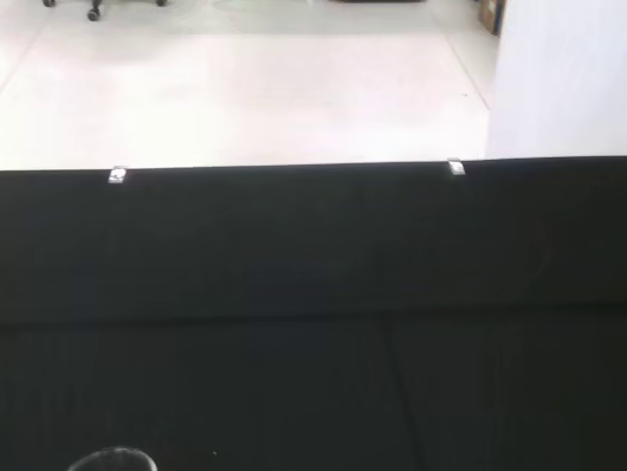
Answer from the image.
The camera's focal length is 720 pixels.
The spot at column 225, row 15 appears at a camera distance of 3.6 m.
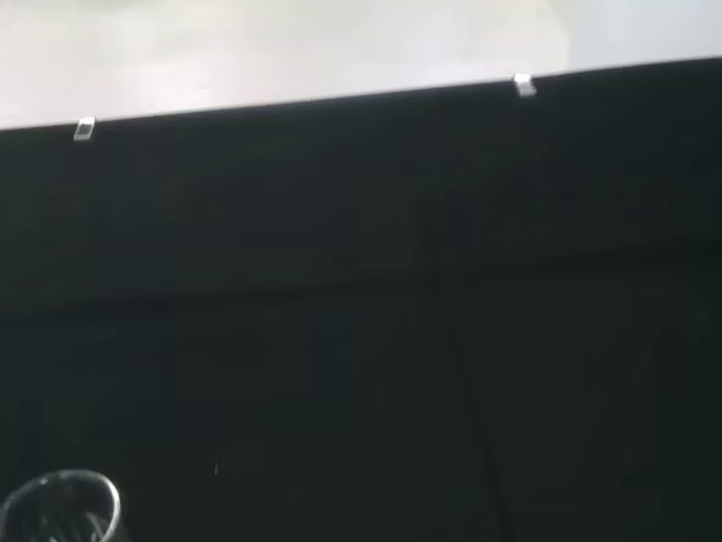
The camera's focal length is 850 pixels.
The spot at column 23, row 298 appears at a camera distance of 0.7 m.
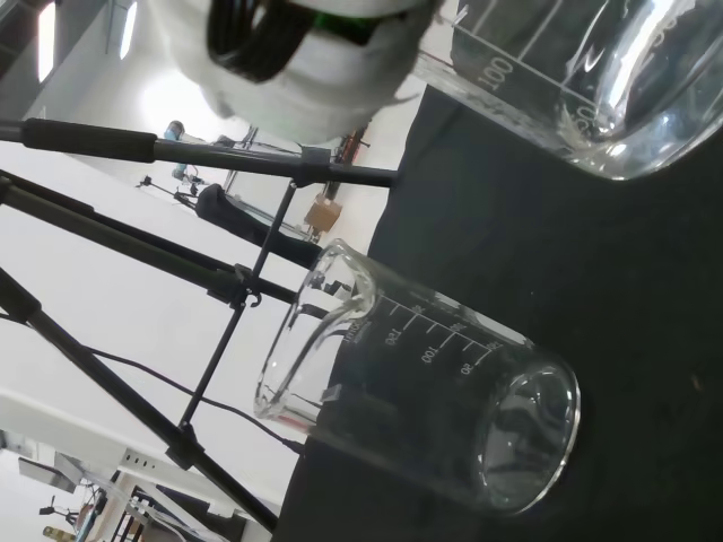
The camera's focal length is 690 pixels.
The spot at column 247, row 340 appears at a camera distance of 2.2 m.
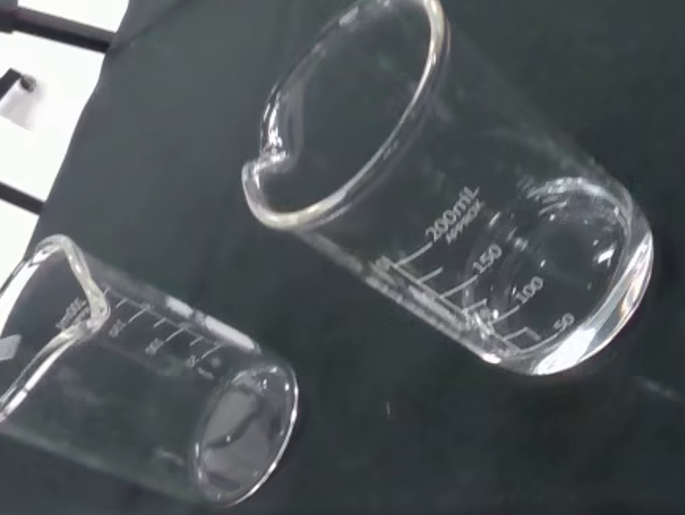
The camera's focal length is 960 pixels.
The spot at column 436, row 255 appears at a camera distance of 0.2 m.
